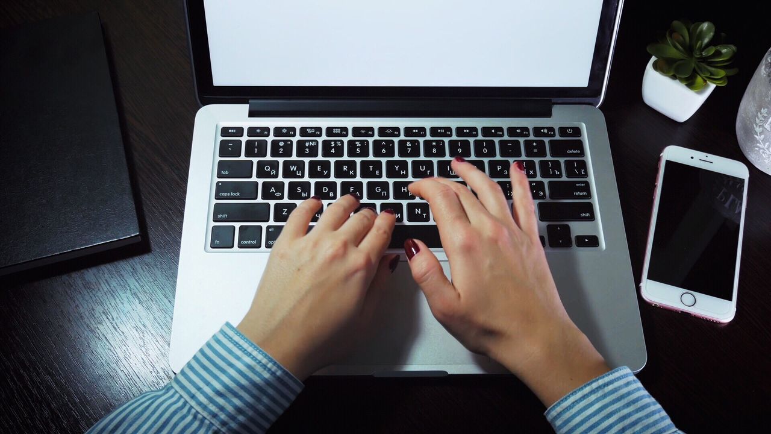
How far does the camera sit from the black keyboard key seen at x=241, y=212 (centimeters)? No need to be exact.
Depth: 49 centimeters.
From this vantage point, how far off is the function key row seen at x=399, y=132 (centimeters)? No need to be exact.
52 centimeters, roughly.
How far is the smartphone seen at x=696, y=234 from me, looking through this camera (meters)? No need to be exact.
It's roughly 0.50 meters from the lens.
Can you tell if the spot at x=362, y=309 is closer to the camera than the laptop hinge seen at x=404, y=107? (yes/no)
yes
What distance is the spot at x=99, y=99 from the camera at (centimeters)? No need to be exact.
Its depth is about 53 centimeters.
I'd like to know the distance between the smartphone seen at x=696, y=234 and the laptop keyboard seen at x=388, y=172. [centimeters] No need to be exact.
Close to 23 centimeters.
